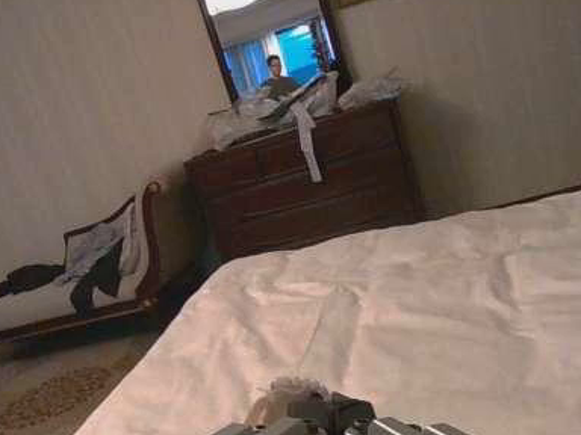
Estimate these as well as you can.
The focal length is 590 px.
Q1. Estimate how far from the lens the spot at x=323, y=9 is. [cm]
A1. That's 339.6 cm.

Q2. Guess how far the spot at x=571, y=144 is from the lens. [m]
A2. 3.369 m, roughly.

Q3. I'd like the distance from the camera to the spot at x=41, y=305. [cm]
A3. 341.8 cm or so.

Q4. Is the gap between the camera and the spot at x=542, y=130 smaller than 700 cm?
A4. Yes

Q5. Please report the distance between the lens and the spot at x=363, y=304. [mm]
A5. The camera is 1194 mm from the spot at x=363, y=304.

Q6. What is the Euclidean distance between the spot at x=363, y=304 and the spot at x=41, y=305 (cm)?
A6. Around 276.0 cm, point to point.

